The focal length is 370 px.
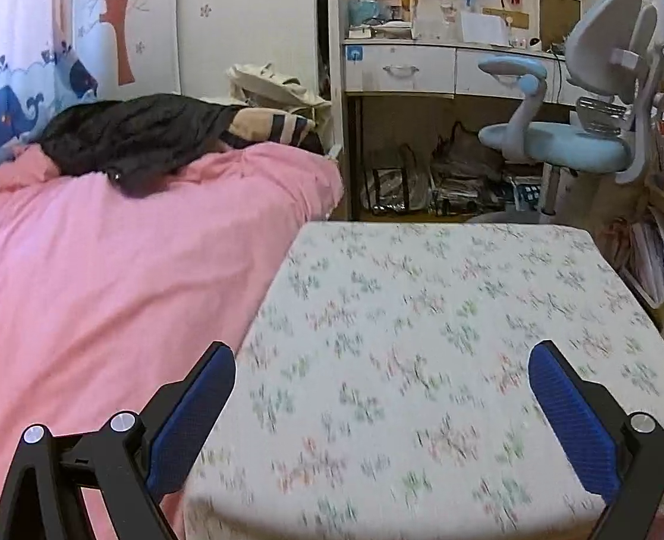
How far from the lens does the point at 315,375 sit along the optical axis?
35.5cm

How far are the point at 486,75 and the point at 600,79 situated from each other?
2.148ft

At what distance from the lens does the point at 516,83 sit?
1.15 m

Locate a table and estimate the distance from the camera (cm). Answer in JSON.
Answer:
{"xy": [442, 332], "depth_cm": 39.6}

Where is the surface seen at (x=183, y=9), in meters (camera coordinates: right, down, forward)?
(-0.636, -1.009, 1.104)

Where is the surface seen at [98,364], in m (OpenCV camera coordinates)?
(-0.229, 0.095, 0.296)

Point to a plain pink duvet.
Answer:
(56, 273)

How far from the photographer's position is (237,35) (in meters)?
1.15

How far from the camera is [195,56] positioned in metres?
1.20

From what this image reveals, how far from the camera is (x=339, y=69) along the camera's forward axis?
117.1 centimetres

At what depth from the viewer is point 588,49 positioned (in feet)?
1.78

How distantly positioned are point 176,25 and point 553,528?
1.71 meters

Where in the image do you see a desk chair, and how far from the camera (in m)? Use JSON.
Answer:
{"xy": [581, 147], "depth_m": 0.678}

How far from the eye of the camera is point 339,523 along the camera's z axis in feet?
0.73

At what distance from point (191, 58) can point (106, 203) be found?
95.9 cm

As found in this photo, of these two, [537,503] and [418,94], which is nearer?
[537,503]

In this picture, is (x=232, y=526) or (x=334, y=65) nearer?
(x=232, y=526)

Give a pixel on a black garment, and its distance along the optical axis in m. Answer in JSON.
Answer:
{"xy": [133, 136], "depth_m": 0.834}

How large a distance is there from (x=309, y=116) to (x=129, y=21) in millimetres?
969

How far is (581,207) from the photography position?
3.334 ft

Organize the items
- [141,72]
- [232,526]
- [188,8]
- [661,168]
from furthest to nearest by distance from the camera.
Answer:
[141,72] > [188,8] > [661,168] > [232,526]
